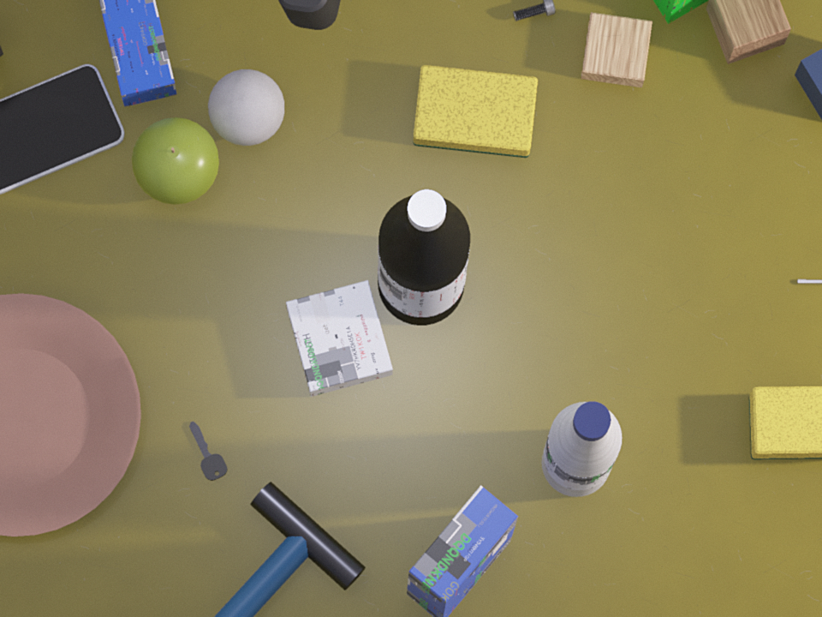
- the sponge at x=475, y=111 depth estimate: 3.21 m.
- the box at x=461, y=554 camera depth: 3.00 m.
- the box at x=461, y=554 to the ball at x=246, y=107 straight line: 0.45 m.
